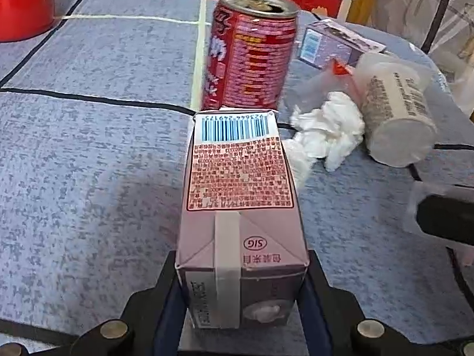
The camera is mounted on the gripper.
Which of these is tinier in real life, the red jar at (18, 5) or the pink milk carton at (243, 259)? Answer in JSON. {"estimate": "pink milk carton"}
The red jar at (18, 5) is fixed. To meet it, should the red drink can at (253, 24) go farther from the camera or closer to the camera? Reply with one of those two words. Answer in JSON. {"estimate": "farther"}
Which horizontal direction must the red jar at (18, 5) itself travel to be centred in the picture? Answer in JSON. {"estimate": "right"}
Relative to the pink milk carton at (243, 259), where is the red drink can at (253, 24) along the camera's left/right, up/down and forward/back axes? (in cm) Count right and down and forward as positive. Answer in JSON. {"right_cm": 0.5, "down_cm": -10.0, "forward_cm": 8.7}
